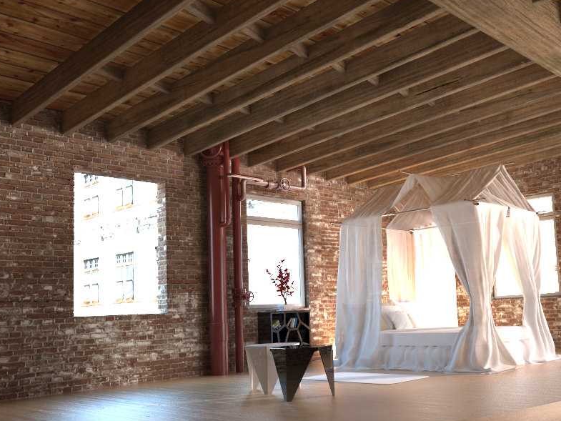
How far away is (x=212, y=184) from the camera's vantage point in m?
9.07

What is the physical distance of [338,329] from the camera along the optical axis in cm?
895

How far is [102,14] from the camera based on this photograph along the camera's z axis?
5779mm

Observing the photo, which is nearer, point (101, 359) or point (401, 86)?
point (401, 86)

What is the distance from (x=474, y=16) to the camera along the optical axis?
5.04m

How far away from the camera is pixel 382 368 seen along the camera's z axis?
27.8ft

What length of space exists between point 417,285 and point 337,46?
5.28m

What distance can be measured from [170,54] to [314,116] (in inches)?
93.4

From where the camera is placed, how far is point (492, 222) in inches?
309

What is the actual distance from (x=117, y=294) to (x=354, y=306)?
938 inches

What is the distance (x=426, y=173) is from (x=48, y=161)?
6.70 metres

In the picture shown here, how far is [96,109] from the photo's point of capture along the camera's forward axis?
24.0 feet

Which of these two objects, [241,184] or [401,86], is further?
[241,184]

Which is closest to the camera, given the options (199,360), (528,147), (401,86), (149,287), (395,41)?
(395,41)

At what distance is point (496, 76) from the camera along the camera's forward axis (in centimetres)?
694

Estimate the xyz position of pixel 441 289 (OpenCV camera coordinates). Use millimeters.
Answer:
(2589, 1262, 9927)

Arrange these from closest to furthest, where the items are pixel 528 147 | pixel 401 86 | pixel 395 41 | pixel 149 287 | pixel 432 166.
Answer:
pixel 395 41
pixel 401 86
pixel 528 147
pixel 432 166
pixel 149 287

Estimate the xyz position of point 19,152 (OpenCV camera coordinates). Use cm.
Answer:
(-300, -66, 757)

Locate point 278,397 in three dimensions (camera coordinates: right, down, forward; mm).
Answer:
(-14, 1832, 6127)

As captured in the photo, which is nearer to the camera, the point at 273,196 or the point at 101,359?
the point at 101,359

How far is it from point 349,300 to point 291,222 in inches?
81.5

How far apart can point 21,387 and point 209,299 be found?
264 cm

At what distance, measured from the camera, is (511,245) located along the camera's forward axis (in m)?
9.06
